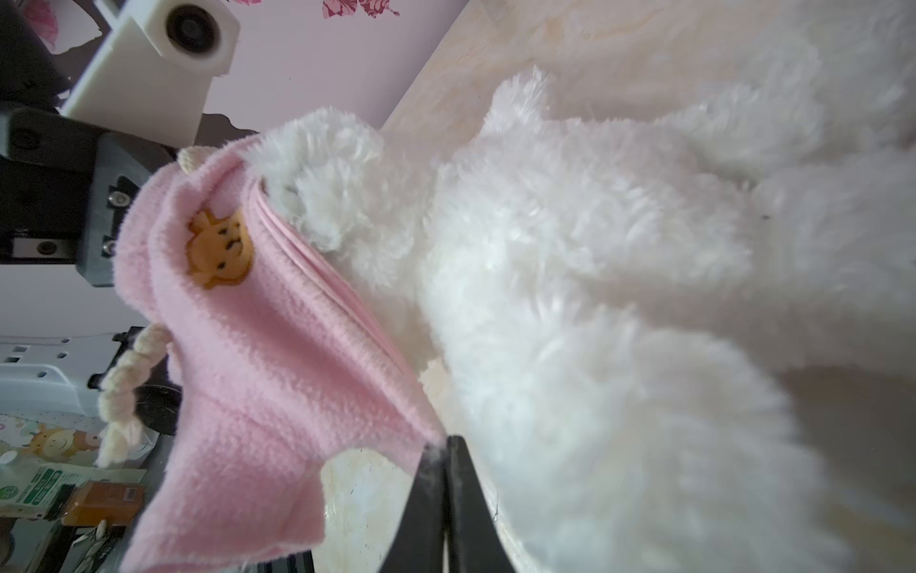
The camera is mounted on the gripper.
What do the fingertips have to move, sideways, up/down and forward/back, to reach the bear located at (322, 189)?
4.0 centimetres to the left, 6.2 centimetres up, 4.8 centimetres forward
